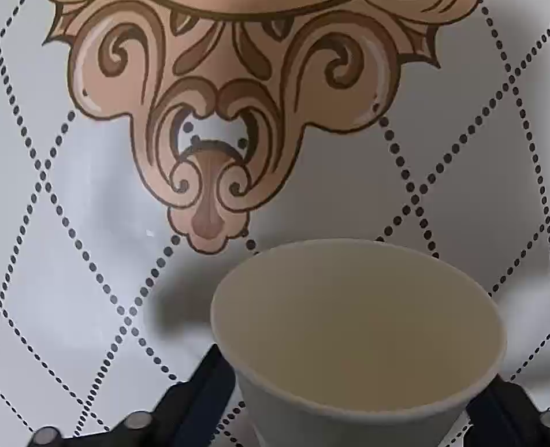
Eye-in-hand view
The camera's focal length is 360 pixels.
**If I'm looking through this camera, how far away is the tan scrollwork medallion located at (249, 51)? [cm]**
12.5 centimetres.

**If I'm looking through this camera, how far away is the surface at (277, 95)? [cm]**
13.0 centimetres.

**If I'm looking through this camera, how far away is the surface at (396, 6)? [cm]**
12.2 centimetres.

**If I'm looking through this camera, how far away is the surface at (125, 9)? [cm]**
11.6 centimetres.

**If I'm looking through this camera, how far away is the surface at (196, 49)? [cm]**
12.4 centimetres.

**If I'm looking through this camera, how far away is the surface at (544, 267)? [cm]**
15.6 centimetres.

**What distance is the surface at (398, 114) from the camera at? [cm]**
13.4 centimetres.

